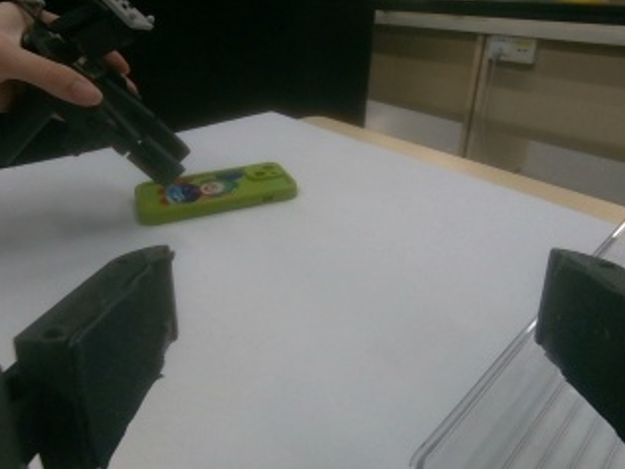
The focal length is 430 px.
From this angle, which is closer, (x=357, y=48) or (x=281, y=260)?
(x=281, y=260)

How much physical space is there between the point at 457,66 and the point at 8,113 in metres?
1.725

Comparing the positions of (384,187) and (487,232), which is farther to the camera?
(384,187)

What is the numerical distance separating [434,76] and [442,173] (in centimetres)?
151.5

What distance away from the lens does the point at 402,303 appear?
0.936 ft

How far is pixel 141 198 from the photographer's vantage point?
39.6 centimetres

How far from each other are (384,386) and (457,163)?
0.403 m

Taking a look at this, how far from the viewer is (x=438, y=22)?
1.692 metres

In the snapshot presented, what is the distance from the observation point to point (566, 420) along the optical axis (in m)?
0.204

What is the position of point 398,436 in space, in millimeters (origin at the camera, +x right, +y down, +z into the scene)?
(41, 95, 202)

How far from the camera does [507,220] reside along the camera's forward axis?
0.385 m

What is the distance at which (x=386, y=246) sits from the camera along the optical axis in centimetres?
34.9

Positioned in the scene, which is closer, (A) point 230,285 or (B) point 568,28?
(A) point 230,285

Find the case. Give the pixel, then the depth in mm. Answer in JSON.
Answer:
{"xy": [216, 192], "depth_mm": 407}

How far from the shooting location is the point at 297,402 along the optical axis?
21.8 centimetres

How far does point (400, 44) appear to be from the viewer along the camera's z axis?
1.877 metres

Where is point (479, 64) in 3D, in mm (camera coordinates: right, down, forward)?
(643, -655, 1643)

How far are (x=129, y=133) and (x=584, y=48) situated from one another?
1.570m
